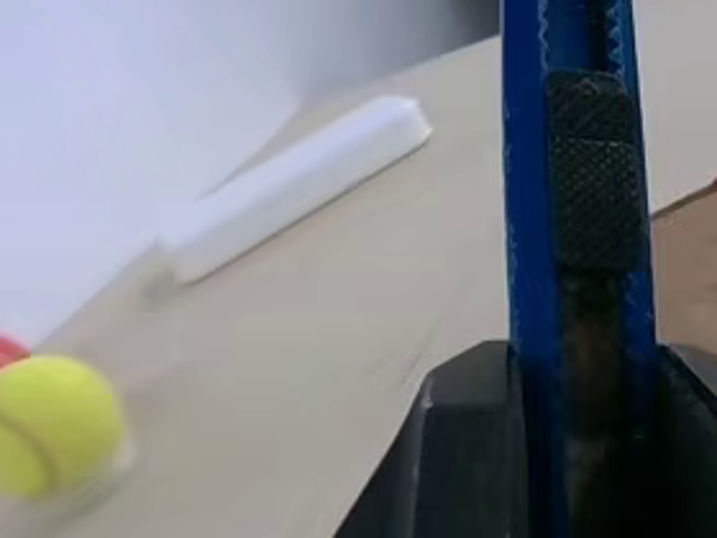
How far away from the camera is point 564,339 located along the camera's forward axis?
0.087 meters

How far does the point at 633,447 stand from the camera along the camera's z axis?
0.082 meters

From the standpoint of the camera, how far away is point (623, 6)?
109mm

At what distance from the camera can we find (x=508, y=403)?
0.076 meters

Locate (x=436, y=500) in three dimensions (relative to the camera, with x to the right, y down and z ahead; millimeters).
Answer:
(5, 16, 68)

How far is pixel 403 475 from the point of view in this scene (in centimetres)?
7.1

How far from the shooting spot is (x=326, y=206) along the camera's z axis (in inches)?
29.27

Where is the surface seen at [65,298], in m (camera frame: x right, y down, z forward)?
(-0.208, 0.022, 0.769)

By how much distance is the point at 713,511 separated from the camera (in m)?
0.067

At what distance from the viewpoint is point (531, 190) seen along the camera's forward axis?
0.095 m

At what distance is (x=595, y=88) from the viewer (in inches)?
3.92

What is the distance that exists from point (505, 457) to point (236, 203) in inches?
24.86

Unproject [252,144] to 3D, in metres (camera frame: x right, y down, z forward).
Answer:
(-0.089, -0.107, 0.909)
